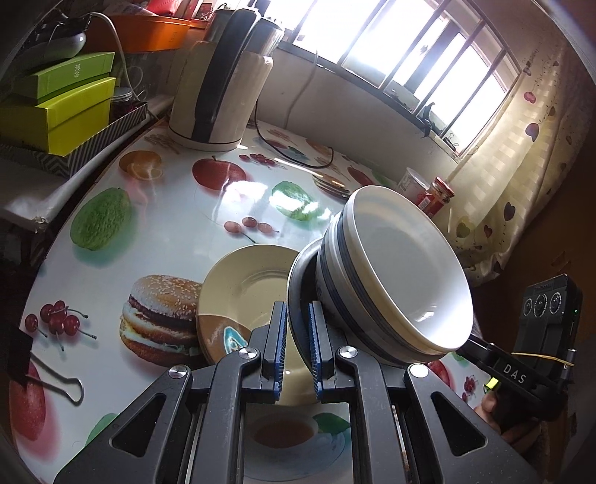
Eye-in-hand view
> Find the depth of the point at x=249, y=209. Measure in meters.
Around 0.291 meters.
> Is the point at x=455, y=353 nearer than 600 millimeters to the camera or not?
Yes
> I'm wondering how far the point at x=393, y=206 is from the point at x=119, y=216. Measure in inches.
Roughly 10.4 inches in a straight line.
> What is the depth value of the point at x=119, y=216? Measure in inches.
Maybe 7.6 inches.
